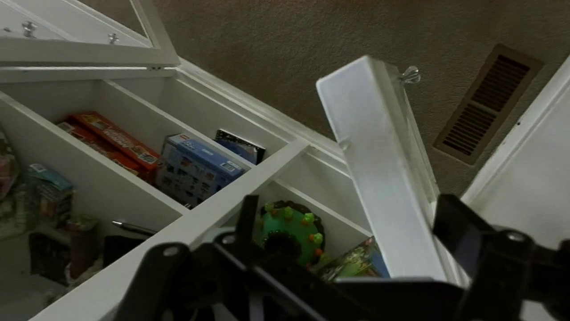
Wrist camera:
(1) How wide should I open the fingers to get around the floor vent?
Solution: 13.8cm
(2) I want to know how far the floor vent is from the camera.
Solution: 96.2cm
